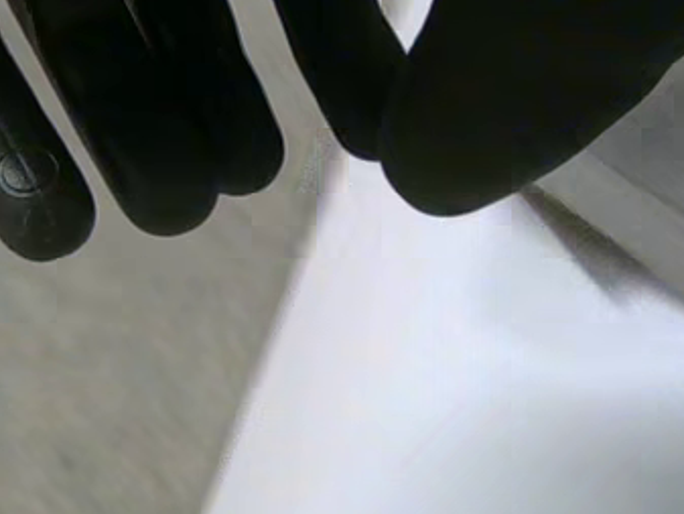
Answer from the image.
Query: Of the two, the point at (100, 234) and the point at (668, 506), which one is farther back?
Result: The point at (100, 234).
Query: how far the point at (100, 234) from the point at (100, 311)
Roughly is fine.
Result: 2 inches.
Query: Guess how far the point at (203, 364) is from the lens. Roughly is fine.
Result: 22 inches.
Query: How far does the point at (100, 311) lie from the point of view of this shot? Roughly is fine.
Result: 21 inches.
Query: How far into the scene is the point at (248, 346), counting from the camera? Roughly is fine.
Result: 23 inches.
